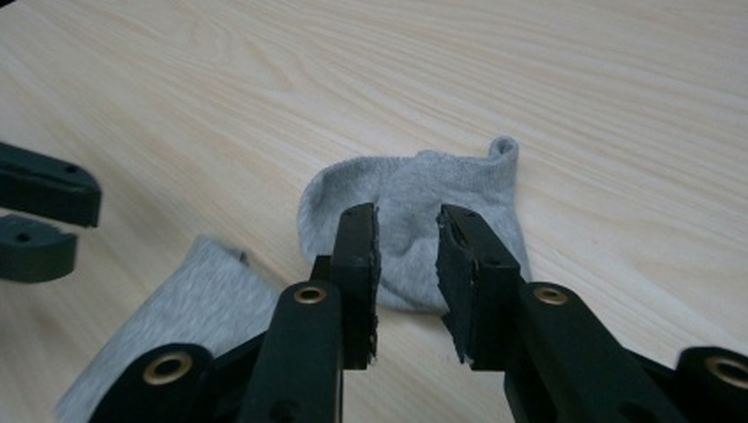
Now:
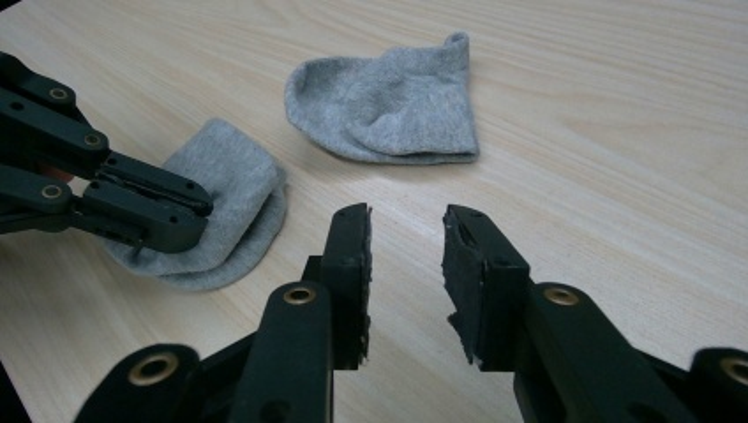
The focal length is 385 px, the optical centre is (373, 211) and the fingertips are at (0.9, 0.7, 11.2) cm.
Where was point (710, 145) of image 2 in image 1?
out of view
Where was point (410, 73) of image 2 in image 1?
[448, 187]
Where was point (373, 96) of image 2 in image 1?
[405, 219]
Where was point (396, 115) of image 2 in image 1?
[431, 241]
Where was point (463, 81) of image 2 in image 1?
[511, 201]
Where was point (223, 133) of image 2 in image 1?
[221, 268]
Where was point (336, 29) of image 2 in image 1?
[349, 100]
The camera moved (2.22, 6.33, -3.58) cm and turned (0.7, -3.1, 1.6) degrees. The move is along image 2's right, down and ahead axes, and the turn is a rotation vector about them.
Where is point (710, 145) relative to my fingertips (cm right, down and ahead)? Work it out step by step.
Same point in image 1: out of view, so can't triangulate
Estimated depth ≈ 16.8 cm
Right of the camera ≈ 14.9 cm
Down from the camera ≈ -2.9 cm
Offset = (right, down, depth) - fingertips = (14.9, -2.9, 16.8) - (0.9, 0.7, 11.2) = (14.0, -3.6, 5.6) cm
Would the fingertips close on that exact spot? no
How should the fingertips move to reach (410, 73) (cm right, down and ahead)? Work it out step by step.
Same point in image 1: (448, 187)
Lens distortion: small
With the camera's turn undone = (448, 187) rotated by (-0.7, 3.1, -1.6) degrees = (469, 189)
Parallax in y = 189 - 73 = 116 px
Pixels from centre = 189 - 211 = -22 px
Depth = (focal length * move down - pixels from centre * move ahead) / parallax = (385 * 6.33 - (-22) * (-3.58)) / 116 = (2437.05 - 78.76) / 116 = 2358.29 / 116 = 20.3 cm
Right of the camera = (x - centre x) * depth / focal length = (410 - 373) * 20.3 / 385 = 2.0 cm
Down from the camera = (y - centre y) * depth / focal length = (73 - 211) * 20.3 / 385 = -7.3 cm
Offset = (right, down, depth) - fingertips = (2.0, -7.3, 20.3) - (0.9, 0.7, 11.2) = (1.1, -8.0, 9.1) cm
Would the fingertips close on that exact spot? no
